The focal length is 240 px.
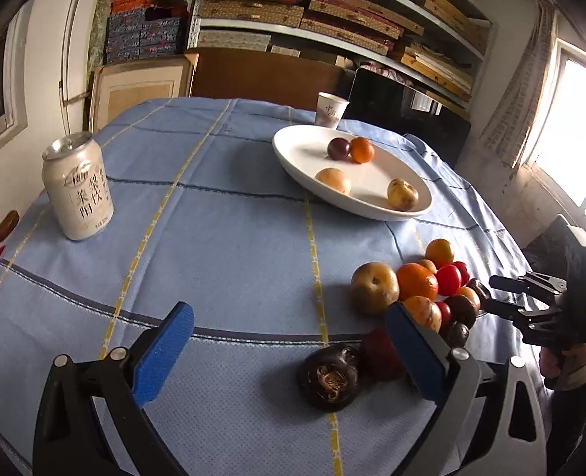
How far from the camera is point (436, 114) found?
3.796 feet

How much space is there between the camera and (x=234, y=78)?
3.359ft

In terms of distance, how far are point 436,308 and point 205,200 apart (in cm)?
24.1

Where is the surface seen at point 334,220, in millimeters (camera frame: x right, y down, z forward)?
(47, -20, 265)

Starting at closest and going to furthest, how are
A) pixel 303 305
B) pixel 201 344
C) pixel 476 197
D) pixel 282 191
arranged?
pixel 201 344 → pixel 303 305 → pixel 282 191 → pixel 476 197

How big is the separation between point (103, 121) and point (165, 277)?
1404mm

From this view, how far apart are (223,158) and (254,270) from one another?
0.192 meters

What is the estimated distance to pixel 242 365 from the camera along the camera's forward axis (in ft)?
0.443

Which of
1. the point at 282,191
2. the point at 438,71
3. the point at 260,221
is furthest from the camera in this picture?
the point at 438,71

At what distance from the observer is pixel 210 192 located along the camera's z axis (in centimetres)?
25.1

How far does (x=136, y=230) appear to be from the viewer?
188 mm

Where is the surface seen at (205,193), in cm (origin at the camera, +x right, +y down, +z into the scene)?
(-9.8, -4.9, 24.8)

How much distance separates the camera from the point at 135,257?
6.64 inches

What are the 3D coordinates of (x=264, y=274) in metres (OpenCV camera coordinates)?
(-0.023, 0.030, 0.192)

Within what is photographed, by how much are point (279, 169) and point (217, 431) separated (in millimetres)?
305

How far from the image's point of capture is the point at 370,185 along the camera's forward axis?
0.344 m

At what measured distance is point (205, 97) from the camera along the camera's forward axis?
3.457ft

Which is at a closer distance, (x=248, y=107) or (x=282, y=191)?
(x=282, y=191)

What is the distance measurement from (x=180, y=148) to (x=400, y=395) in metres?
0.395

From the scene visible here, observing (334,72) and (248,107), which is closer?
(248,107)

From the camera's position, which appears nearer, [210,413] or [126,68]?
[210,413]

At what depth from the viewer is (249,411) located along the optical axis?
4.46 inches

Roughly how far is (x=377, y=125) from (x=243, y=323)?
1.372 meters
